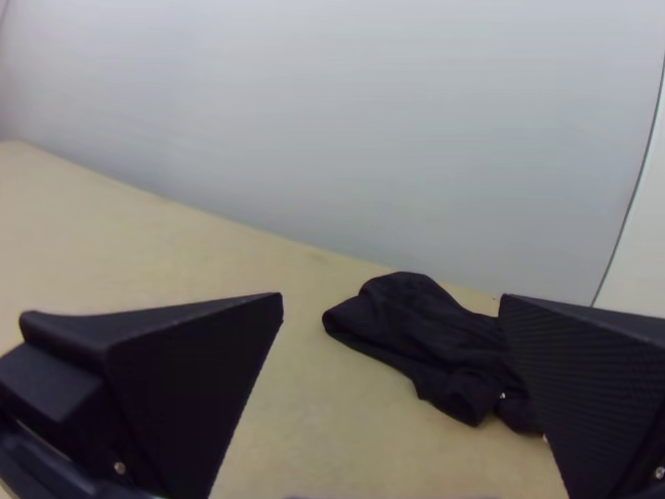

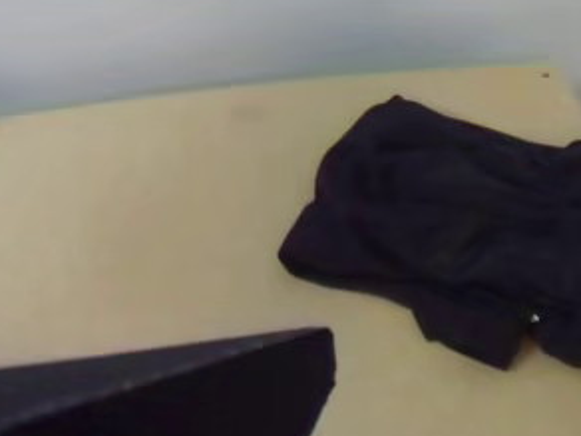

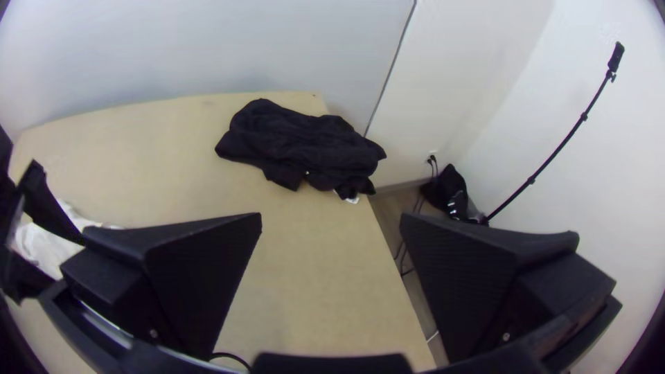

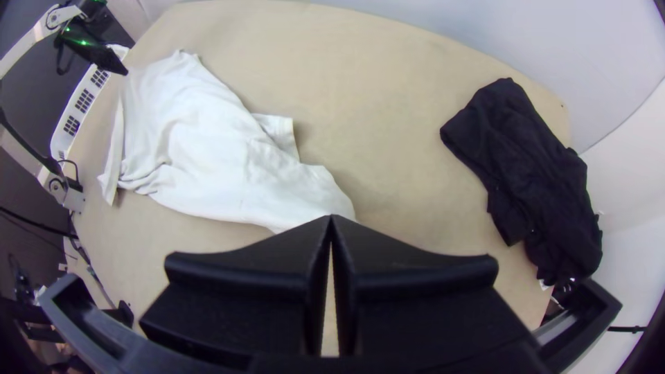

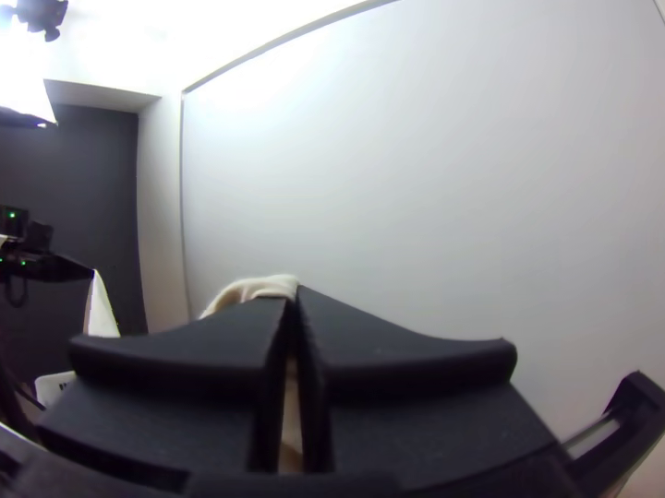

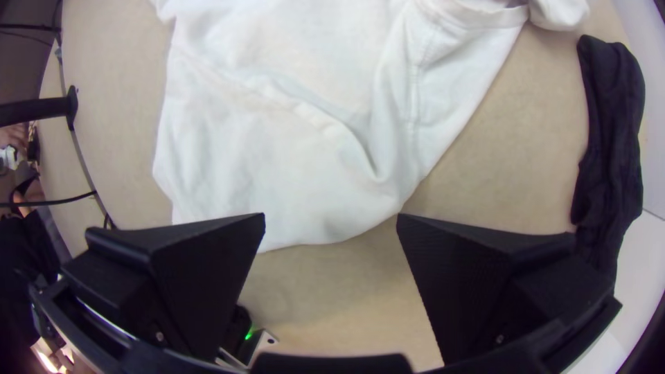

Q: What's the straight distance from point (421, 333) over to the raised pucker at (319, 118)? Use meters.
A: Close to 0.227 m.
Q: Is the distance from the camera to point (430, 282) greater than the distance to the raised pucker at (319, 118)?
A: No.
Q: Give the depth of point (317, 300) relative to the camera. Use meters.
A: Maybe 0.178 m.
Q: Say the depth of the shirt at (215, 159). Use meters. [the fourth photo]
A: 0.290 m, roughly.
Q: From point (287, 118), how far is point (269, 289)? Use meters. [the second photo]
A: It comes to 0.185 m.
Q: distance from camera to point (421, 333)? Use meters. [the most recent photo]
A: Its depth is about 0.180 m.
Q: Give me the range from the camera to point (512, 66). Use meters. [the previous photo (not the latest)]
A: Roughly 0.543 m from the viewpoint.
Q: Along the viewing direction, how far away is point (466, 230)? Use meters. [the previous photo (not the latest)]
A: Maybe 0.683 m.
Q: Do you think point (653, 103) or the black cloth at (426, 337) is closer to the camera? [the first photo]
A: Pretty sure it's the black cloth at (426, 337).
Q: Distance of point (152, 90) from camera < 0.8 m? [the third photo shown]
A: Yes.
